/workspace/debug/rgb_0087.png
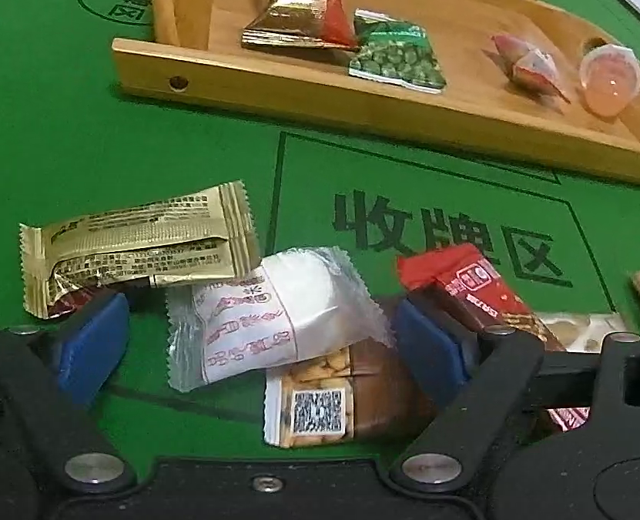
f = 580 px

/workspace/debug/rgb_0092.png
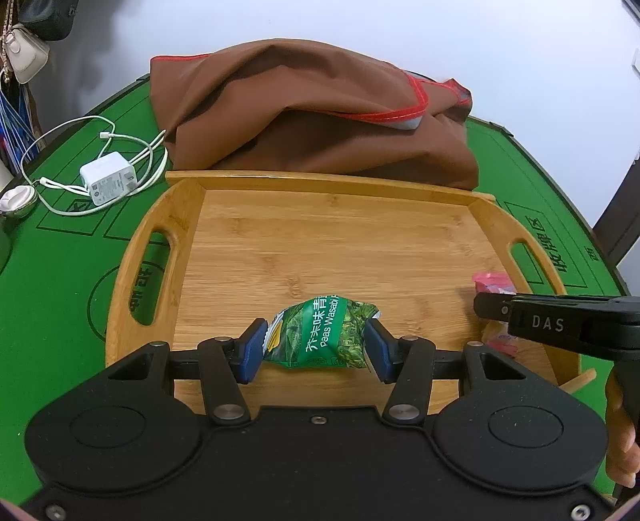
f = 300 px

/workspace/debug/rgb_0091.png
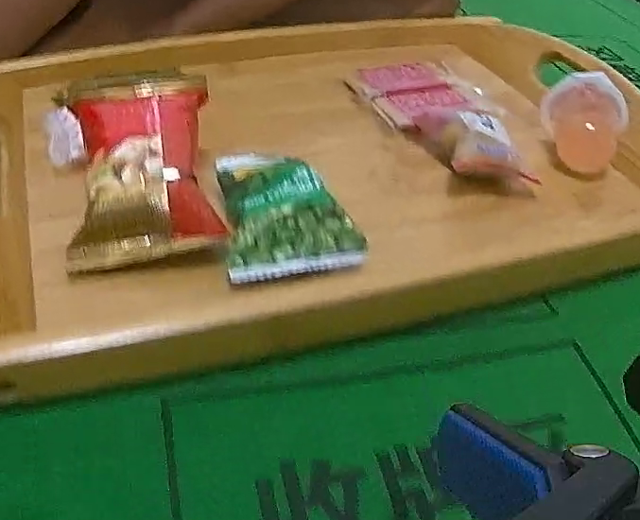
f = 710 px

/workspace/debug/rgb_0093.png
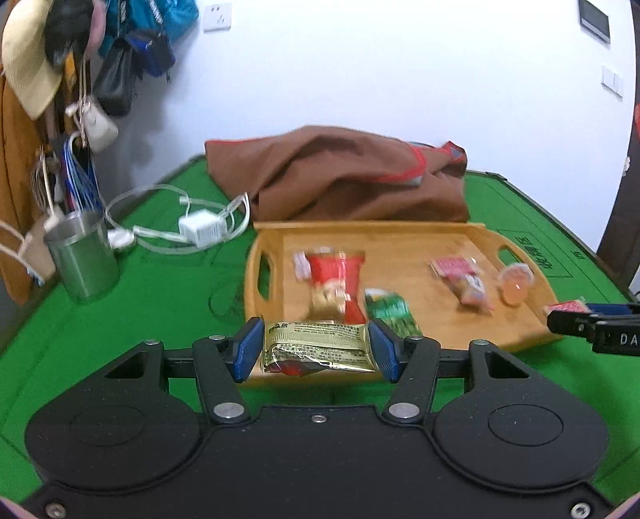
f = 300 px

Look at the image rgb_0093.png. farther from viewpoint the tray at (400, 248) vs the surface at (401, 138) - the surface at (401, 138)
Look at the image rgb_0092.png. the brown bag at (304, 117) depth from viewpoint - 25.7cm
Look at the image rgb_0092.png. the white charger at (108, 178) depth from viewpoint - 24.1cm
